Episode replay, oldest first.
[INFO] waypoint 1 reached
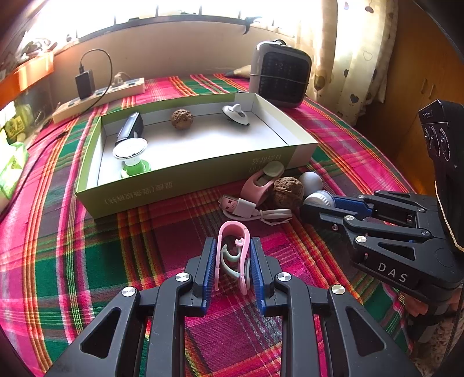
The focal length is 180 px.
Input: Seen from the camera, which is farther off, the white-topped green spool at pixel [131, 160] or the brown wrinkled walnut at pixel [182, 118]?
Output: brown wrinkled walnut
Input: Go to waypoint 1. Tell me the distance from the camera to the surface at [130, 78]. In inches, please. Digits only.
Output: 15.8
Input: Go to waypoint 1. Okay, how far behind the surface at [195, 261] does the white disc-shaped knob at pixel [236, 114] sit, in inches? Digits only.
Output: 5.1
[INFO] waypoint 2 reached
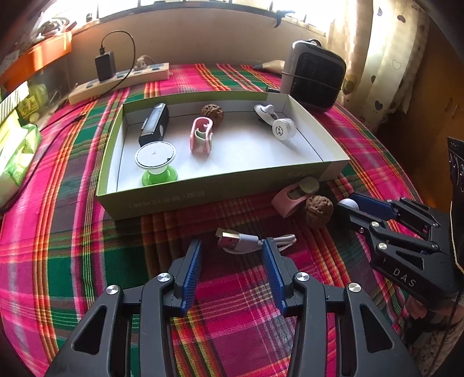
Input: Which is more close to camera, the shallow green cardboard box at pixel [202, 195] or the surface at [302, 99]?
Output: shallow green cardboard box at pixel [202, 195]
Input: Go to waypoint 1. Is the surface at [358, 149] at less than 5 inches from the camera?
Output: no
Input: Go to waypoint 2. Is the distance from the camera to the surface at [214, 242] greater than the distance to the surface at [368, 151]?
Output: no
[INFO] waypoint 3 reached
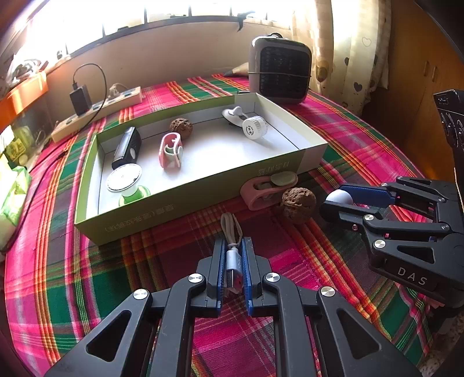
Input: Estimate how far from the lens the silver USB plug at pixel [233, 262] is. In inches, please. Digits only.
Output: 3.8
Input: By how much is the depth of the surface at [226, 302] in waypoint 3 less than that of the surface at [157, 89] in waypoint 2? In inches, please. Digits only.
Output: 6.5
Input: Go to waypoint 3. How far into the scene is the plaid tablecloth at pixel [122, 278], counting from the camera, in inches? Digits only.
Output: 4.2
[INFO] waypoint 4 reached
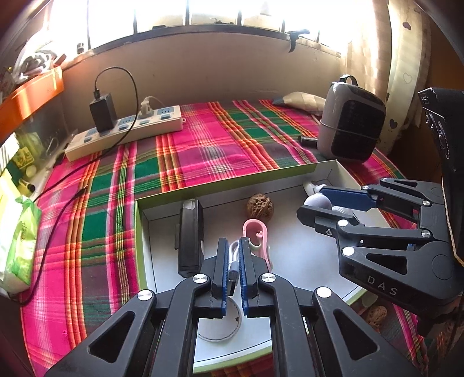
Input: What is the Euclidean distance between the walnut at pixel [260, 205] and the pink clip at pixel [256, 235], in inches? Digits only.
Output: 1.1
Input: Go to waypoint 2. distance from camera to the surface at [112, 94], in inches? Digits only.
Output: 10.2
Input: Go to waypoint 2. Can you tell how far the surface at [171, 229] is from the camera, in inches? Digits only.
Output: 5.1
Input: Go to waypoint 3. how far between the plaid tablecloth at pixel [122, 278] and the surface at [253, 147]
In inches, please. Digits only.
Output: 7.3
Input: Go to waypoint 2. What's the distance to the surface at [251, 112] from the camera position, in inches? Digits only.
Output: 9.5
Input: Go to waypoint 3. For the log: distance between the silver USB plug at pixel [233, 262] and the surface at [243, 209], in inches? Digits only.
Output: 2.3
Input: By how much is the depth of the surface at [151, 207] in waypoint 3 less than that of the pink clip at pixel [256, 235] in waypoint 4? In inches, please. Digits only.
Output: 1.2
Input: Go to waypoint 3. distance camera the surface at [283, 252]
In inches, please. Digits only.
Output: 4.9
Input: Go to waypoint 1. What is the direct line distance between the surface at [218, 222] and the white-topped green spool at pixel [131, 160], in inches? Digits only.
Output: 3.7
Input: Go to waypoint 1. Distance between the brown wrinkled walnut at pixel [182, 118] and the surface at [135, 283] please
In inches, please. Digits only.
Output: 7.3
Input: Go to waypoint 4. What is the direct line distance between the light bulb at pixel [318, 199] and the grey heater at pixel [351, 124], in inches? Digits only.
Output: 6.4
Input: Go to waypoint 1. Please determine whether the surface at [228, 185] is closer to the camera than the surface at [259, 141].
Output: yes
